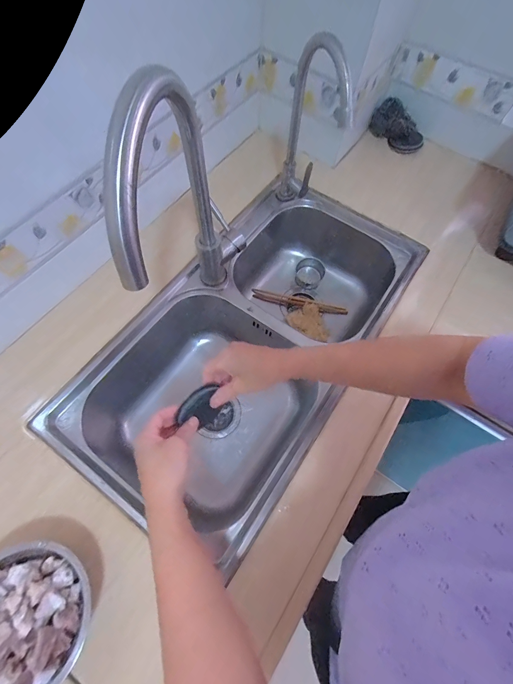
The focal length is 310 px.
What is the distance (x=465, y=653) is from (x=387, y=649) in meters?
0.060

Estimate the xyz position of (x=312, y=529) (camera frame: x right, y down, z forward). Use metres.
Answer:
(0.076, 0.256, 0.424)

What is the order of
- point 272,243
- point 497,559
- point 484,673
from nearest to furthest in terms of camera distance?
point 484,673, point 497,559, point 272,243

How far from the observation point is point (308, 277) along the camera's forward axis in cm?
79.6

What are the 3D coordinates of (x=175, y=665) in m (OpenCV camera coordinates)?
(-0.064, 0.255, 0.244)

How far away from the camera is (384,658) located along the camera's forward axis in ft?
0.710

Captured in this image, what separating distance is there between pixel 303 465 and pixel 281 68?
2.480 feet

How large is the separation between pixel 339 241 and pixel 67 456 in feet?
2.197

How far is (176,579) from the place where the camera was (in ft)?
0.946

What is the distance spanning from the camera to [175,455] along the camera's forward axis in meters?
0.371

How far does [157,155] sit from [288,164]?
0.254m

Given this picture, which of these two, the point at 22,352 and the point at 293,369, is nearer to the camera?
the point at 293,369

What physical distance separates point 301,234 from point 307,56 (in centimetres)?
32.6

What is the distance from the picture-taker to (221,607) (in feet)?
0.945

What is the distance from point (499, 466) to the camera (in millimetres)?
248

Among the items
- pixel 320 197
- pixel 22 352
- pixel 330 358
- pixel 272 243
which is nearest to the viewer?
pixel 330 358

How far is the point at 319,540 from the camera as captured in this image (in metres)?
0.418

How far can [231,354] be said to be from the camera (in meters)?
0.406

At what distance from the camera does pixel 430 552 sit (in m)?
0.251

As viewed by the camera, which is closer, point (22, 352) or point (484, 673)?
point (484, 673)

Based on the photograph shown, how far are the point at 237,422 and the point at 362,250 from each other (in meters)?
0.471

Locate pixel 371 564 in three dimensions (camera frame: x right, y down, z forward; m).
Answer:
(0.108, 0.208, 0.290)

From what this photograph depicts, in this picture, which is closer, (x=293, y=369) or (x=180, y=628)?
(x=180, y=628)
